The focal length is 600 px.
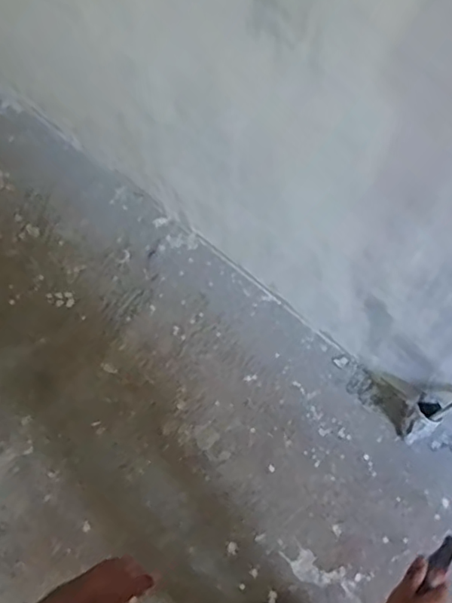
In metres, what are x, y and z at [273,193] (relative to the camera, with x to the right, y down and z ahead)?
(0.106, -0.225, 1.331)

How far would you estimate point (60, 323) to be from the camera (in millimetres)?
1782

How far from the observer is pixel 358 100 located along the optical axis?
958 mm

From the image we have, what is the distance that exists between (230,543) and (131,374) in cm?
54.7

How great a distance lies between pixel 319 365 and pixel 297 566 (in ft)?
1.784

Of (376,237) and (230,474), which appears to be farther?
(230,474)

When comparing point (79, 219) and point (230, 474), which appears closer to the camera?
point (230, 474)

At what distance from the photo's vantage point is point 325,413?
62.47 inches

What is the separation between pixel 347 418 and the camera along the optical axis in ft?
5.164

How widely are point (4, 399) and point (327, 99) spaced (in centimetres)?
120.5

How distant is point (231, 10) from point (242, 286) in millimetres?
829

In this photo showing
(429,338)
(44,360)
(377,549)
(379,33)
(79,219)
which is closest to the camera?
(379,33)

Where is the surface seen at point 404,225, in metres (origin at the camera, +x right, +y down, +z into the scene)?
(0.312, -0.129, 1.050)

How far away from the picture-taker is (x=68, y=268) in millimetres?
1857

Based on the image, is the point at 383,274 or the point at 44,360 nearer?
the point at 383,274

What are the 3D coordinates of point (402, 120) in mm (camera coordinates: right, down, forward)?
(265, -264, 925)

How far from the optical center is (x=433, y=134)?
0.895m

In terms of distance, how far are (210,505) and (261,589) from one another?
25.0 cm

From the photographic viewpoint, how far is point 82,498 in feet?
5.152

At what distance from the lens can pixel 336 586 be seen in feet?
4.553

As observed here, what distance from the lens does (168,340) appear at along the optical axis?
172.8 cm

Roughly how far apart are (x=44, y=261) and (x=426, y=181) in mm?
1253

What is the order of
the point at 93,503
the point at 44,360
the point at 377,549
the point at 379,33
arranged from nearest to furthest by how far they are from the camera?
the point at 379,33 < the point at 377,549 < the point at 93,503 < the point at 44,360
